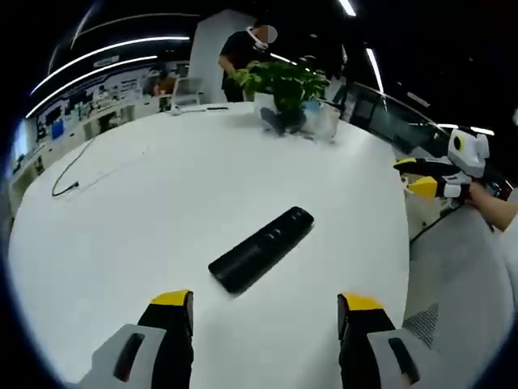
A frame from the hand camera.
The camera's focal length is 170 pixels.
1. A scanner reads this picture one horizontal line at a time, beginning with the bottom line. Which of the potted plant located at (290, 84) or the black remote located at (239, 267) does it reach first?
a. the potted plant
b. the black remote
b
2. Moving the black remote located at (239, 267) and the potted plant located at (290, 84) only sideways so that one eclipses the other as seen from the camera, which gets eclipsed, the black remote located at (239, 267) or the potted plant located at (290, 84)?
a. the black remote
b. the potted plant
b
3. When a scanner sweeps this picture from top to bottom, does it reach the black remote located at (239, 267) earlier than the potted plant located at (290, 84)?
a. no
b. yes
a
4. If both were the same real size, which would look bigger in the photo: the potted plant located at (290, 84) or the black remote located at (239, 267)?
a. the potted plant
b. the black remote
b
